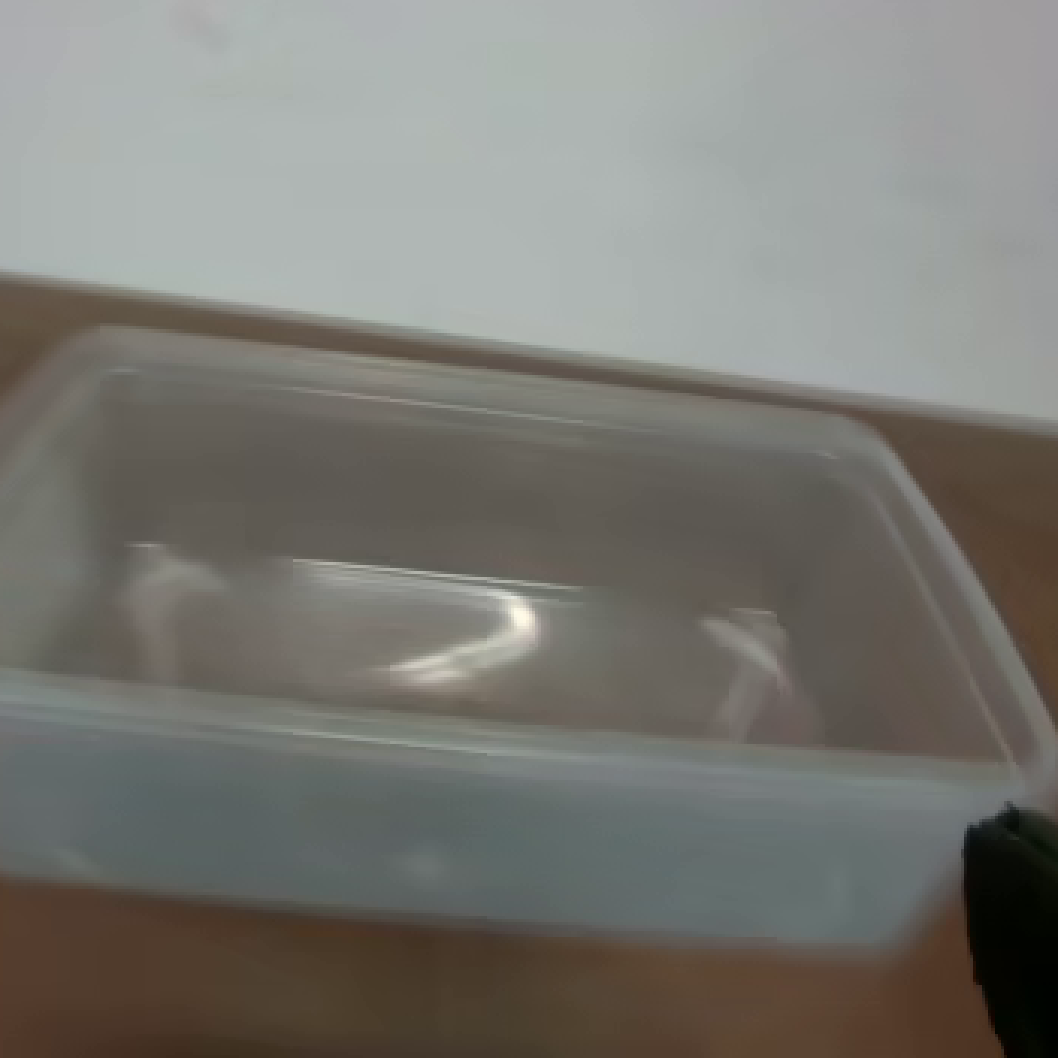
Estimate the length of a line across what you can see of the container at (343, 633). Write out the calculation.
True span ≈ 20.3 cm
Edge pixels: (430, 917), (490, 373)
Apparent span = √((490 − 430)² + (917 − 373)²) = 547 px
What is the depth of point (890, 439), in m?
0.607
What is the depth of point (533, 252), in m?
0.594
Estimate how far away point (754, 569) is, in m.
0.432
